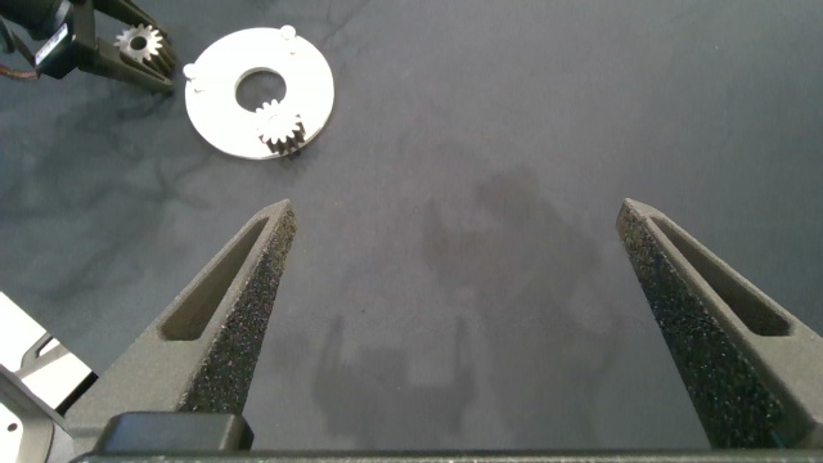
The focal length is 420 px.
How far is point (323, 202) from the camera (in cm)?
38.3
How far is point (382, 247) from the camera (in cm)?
37.7
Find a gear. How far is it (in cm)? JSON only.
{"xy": [280, 130], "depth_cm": 35.9}
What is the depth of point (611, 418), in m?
0.355
